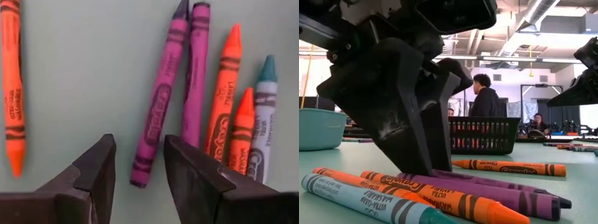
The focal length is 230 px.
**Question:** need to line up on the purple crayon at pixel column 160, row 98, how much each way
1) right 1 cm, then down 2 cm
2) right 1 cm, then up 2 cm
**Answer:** 2)

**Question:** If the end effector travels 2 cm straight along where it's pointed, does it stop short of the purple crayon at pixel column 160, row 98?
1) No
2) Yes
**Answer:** 1)

